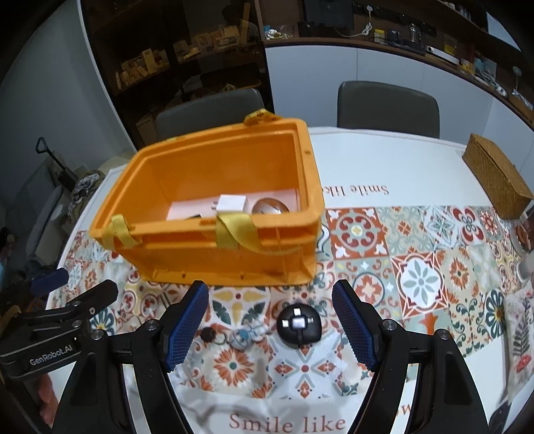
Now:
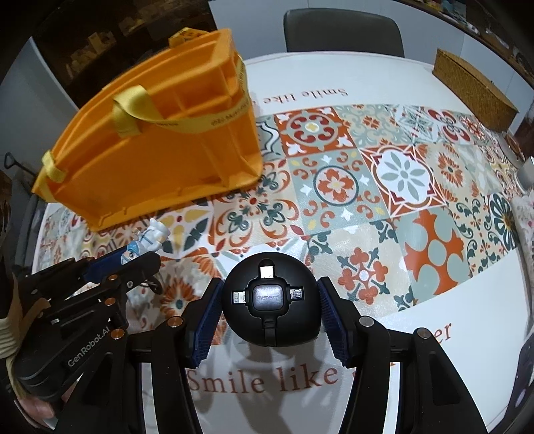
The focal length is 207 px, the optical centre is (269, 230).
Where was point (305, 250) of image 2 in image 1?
[338, 340]
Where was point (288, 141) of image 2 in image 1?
[336, 242]
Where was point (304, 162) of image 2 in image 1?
[347, 267]
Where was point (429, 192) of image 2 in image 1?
[436, 297]
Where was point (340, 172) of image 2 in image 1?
[373, 279]
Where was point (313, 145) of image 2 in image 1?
[356, 250]
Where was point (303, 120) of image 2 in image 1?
[350, 221]
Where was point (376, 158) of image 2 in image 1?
[402, 266]
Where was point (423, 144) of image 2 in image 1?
[442, 250]
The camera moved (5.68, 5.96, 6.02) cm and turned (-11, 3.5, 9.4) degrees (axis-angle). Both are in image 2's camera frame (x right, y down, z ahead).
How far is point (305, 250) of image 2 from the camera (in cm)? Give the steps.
Match in image 1: (338, 340)
Lens distortion: too large to triangulate
Estimated depth ≈ 19.0 cm
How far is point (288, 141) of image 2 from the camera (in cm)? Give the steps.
Match in image 1: (336, 242)
Lens distortion: too large to triangulate
Estimated depth ≈ 24.8 cm
